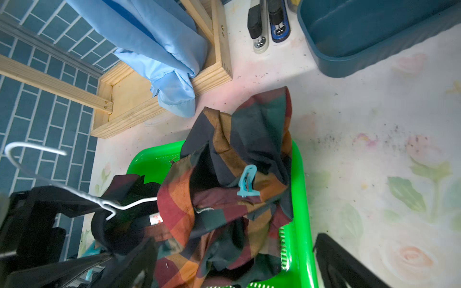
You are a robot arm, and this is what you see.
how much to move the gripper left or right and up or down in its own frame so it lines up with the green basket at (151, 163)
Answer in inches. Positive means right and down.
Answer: [-7.5, 4.2]
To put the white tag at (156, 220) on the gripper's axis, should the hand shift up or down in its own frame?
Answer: down
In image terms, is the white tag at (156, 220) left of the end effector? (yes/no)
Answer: yes
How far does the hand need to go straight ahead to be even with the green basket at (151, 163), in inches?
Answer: 10.2
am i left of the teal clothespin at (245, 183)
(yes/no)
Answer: yes
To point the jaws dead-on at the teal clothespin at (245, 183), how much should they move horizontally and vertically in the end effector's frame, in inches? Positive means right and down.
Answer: [0.5, 0.8]
